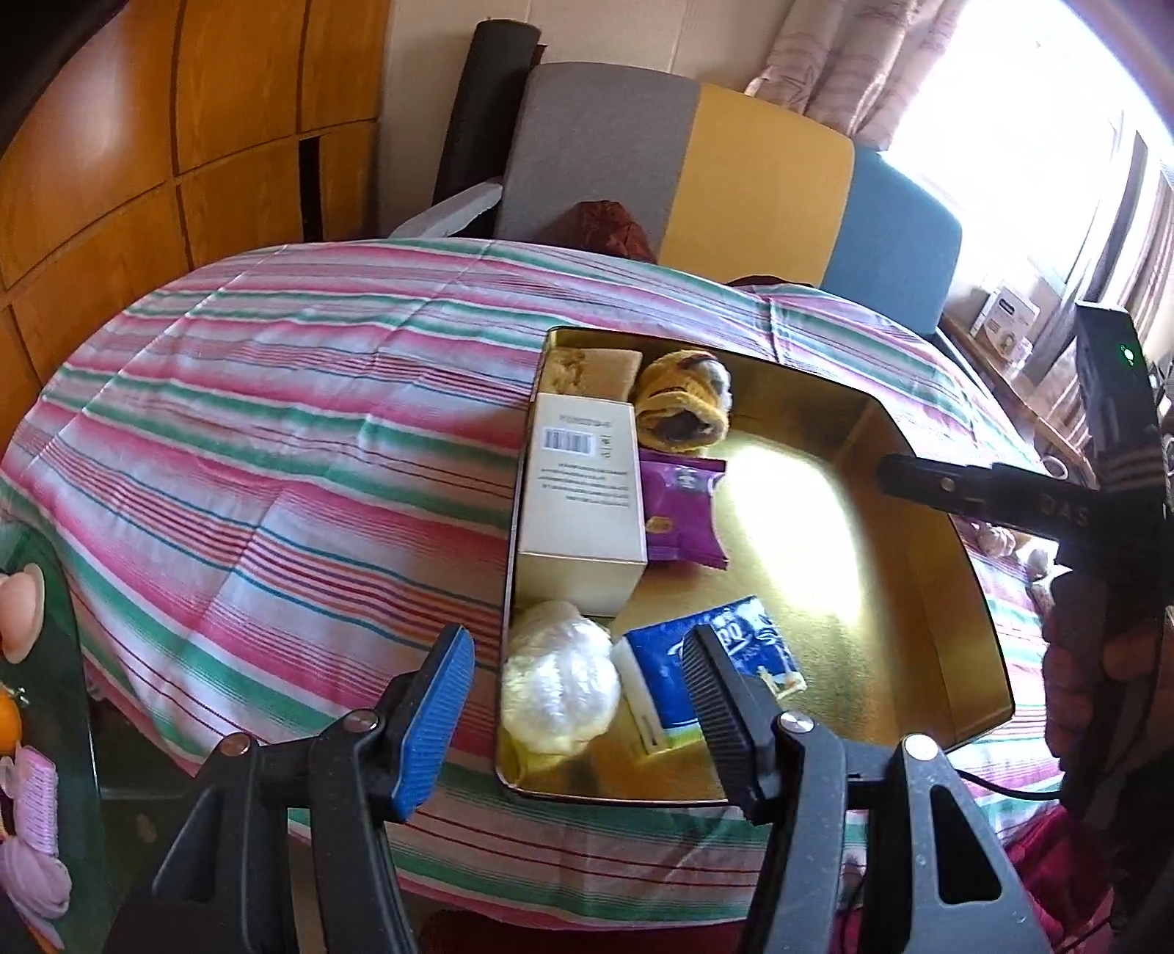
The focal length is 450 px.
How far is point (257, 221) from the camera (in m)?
0.642
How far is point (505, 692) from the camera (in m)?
0.146
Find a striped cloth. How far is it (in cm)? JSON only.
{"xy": [266, 475], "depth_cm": 23.5}
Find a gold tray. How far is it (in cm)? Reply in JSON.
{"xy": [866, 581], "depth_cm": 25.4}
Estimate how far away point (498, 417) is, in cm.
29.5
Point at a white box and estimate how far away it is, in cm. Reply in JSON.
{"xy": [580, 538], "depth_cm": 17.5}
